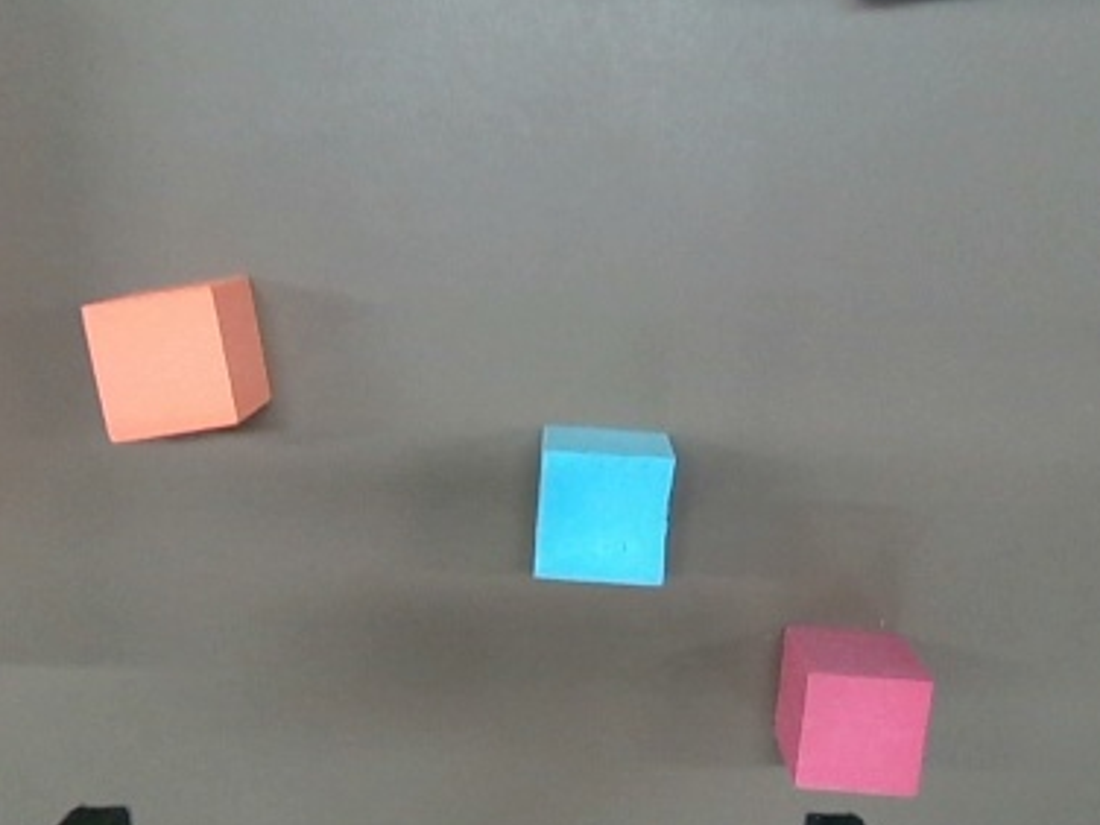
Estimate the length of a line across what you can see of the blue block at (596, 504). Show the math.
True size ≈ 5.7 cm
Opposite edges: (541, 501), (669, 510)
Size in pixels = sqrt((669 - 541)^2 + (510 - 501)^2) = 128 px
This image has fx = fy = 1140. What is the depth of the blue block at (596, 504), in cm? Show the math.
Depth = focal length * true size / size in pixels = 1140 * 5.7 / 128 = 50.8 cm
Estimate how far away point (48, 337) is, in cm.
56.2
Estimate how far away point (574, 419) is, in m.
0.56
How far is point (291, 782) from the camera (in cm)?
60.5
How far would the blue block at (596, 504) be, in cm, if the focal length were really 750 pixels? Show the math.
Depth = focal length * true size / size in pixels = 750 * 5.7 / 128 = 33.4 cm
